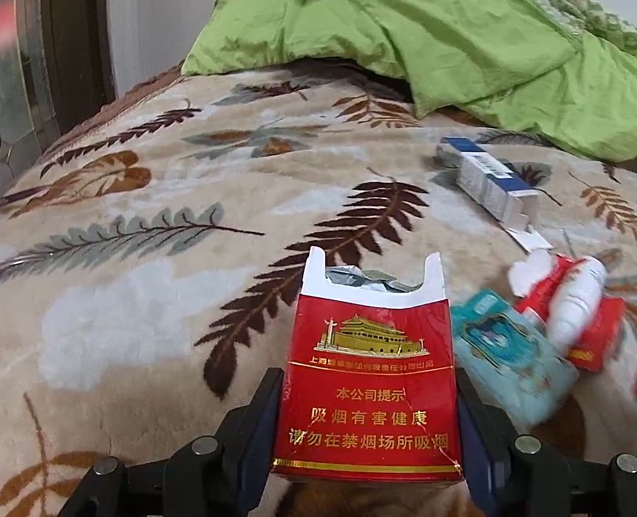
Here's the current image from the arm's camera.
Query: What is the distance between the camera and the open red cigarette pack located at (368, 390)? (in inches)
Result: 4.0 in.
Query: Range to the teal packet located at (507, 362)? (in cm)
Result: 14.5 cm.
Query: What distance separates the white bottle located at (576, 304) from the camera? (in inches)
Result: 6.6 in.
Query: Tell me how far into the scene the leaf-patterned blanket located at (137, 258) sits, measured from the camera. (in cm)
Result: 22.1 cm.
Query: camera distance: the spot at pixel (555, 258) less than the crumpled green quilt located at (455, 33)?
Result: Yep.
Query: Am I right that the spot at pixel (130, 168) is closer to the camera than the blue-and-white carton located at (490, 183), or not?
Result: Nope.
